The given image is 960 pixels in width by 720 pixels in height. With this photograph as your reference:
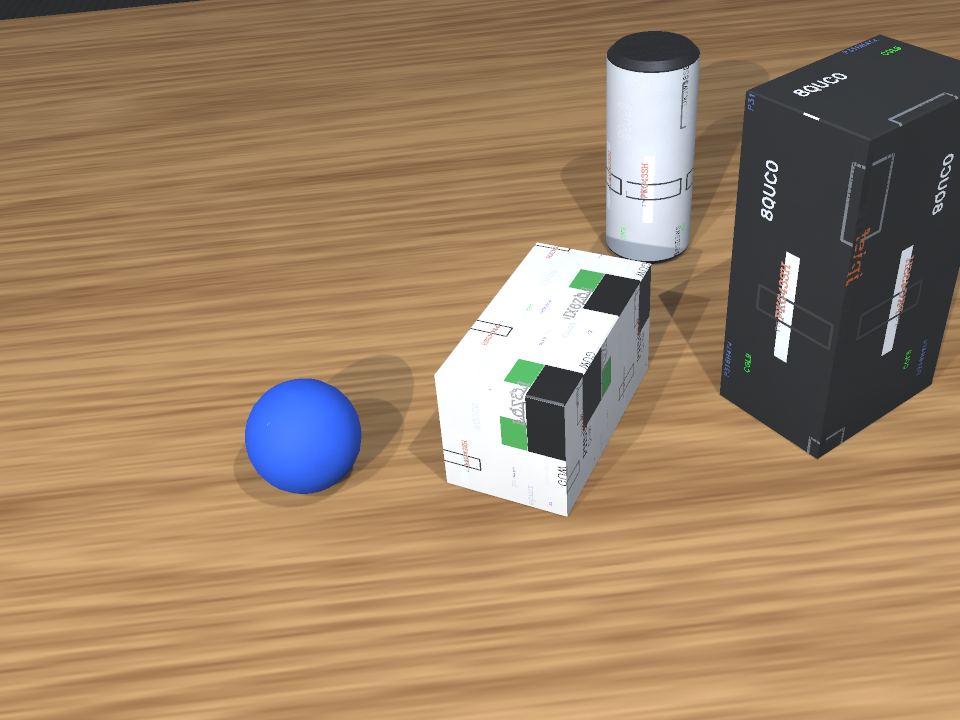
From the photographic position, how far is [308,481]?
0.519 meters

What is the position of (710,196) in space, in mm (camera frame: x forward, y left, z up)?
(751, -159, 113)

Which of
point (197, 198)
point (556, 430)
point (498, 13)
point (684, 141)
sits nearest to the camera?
point (556, 430)

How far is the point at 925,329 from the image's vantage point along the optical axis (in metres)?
0.544

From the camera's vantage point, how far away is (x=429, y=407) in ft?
1.946

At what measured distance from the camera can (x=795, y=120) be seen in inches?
18.19

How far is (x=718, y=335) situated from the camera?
627 millimetres

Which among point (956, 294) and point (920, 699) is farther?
point (956, 294)

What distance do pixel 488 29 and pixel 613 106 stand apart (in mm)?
425

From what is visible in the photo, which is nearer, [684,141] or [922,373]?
[922,373]

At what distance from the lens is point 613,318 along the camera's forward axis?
1.728 ft

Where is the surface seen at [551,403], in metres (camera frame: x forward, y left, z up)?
(0.481, -0.032, -0.019)

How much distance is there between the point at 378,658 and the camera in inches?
18.27

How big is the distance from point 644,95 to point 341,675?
357 millimetres

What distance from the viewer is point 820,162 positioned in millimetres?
460

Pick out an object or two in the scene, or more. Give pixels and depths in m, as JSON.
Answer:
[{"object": "box", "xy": [843, 240], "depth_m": 0.467}, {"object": "ball", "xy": [303, 436], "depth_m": 0.510}]

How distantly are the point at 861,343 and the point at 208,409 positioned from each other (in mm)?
344

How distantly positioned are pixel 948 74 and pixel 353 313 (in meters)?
0.355
